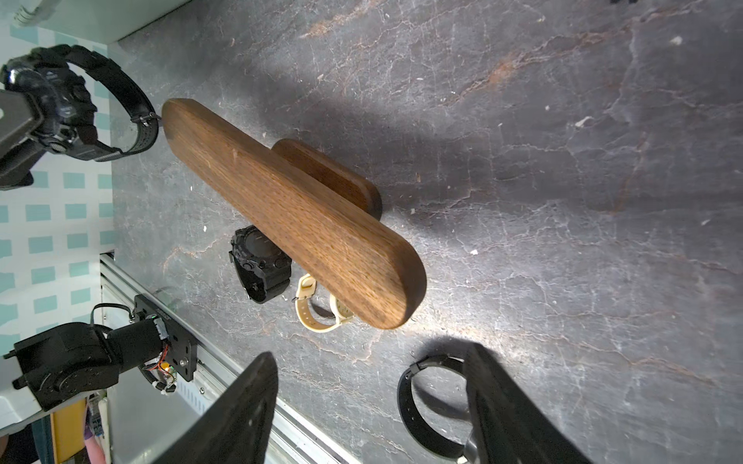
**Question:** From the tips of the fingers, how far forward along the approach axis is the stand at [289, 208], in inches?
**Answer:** Estimated 3.2 in.

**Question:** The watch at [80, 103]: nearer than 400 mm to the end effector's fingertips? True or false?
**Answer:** True.

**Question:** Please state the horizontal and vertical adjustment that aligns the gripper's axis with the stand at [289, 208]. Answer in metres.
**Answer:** The gripper should go 0.047 m left and 0.026 m up.

